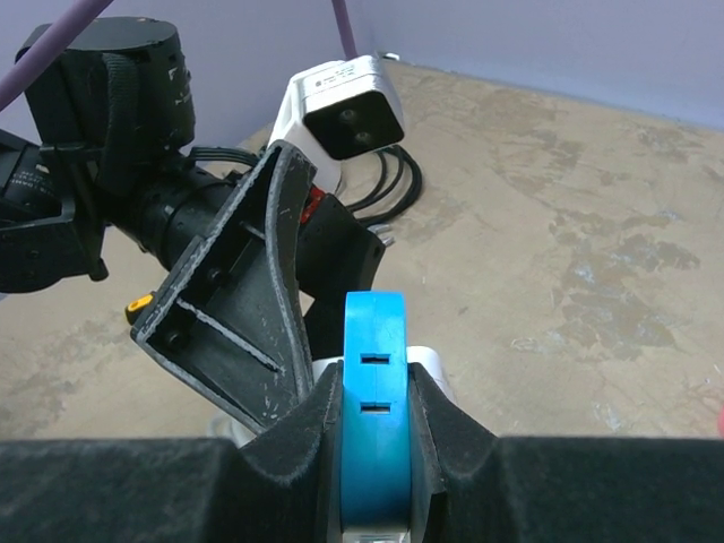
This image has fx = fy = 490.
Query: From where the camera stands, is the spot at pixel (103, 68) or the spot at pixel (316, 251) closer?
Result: spot at pixel (103, 68)
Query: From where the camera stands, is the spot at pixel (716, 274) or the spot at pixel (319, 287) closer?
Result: spot at pixel (319, 287)
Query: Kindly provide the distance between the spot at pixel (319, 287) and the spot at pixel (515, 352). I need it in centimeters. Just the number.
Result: 18.6
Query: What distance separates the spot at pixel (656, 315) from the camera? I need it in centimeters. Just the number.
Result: 36.4
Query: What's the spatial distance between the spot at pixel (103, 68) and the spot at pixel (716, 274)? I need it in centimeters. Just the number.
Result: 43.2
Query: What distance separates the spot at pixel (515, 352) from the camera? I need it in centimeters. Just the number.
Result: 37.5
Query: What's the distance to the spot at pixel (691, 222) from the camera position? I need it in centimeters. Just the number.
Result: 41.5
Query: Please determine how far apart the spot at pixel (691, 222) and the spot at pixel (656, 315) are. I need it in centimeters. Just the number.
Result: 11.1
